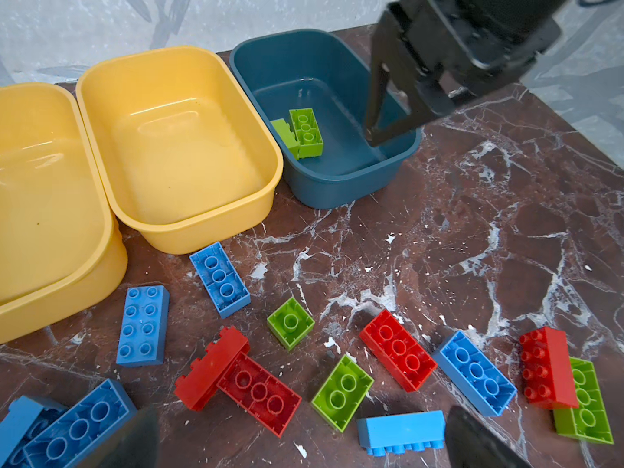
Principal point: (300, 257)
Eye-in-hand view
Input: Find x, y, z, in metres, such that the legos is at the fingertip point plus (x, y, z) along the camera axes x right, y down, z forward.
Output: (0.090, 0.028, 0.177)
